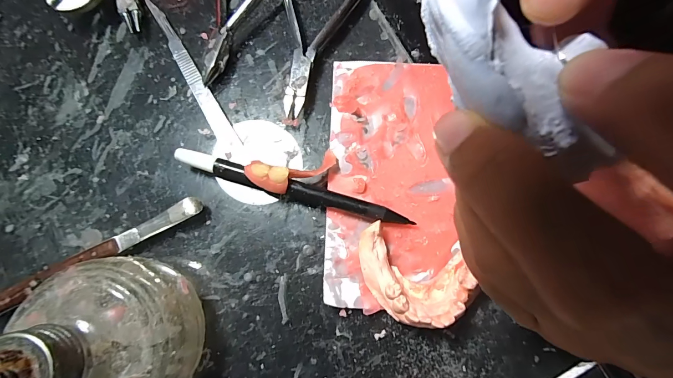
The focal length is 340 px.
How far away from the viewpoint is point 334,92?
203 millimetres

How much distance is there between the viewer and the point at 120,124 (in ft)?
0.672

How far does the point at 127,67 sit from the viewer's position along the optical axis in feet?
0.693

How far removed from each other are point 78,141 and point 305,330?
0.573 feet

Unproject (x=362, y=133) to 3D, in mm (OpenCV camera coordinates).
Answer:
(15, -33, 198)

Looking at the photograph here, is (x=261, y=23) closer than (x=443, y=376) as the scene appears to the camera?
No

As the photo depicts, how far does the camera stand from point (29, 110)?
207 millimetres

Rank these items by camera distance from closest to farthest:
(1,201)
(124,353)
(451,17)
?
(451,17), (124,353), (1,201)

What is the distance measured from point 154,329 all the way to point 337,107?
14.4 centimetres

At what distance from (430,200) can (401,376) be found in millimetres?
93

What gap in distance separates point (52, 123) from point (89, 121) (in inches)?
0.89

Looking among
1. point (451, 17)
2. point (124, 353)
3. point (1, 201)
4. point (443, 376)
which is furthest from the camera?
point (1, 201)

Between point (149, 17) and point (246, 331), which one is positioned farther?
point (149, 17)

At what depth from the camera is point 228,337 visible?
178mm

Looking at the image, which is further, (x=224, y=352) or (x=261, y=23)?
(x=261, y=23)

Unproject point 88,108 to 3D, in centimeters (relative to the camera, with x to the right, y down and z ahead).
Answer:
(-15.1, -4.9, 20.6)

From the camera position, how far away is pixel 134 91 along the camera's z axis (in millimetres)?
208

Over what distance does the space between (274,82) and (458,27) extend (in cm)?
16.0

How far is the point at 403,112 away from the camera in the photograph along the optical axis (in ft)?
0.652

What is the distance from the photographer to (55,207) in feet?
0.636

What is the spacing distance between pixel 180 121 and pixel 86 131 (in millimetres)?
57

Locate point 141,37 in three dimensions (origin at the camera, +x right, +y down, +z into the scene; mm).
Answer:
(-124, -96, 215)

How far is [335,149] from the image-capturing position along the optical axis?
196 millimetres
